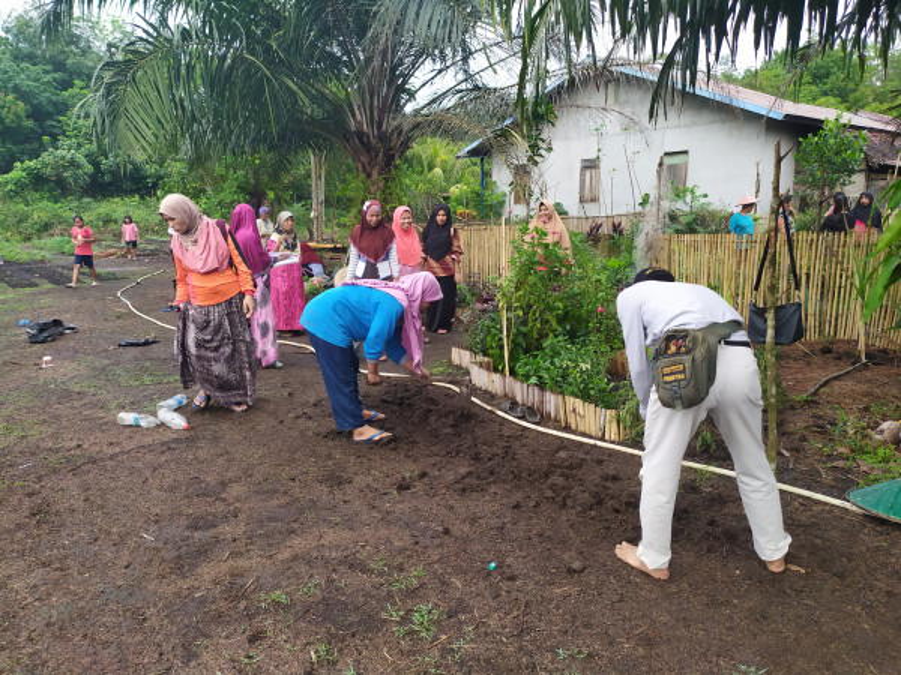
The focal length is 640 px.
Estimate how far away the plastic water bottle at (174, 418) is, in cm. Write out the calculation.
Opposite edges: (156, 415), (189, 425)
True size ~ 26.3 cm
Apparent size = sqrt((189 - 156)**2 + (425 - 415)**2) = 34 px
Depth = focal length * true size / apparent size = 640 * 26.3 / 34 = 495.1 cm
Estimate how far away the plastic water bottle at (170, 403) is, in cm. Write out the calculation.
Opposite edges: (156, 410), (187, 396)
True size ~ 27.7 cm
Apparent size = sqrt((187 - 156)**2 + (410 - 396)**2) = 34 px
Depth = focal length * true size / apparent size = 640 * 27.7 / 34 = 521.4 cm
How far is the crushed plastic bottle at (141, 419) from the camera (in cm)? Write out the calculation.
Opposite edges: (116, 417), (160, 422)
True size ~ 33.3 cm
Apparent size = sqrt((160 - 116)**2 + (422 - 417)**2) = 44 px
Depth = focal length * true size / apparent size = 640 * 33.3 / 44 = 484.4 cm
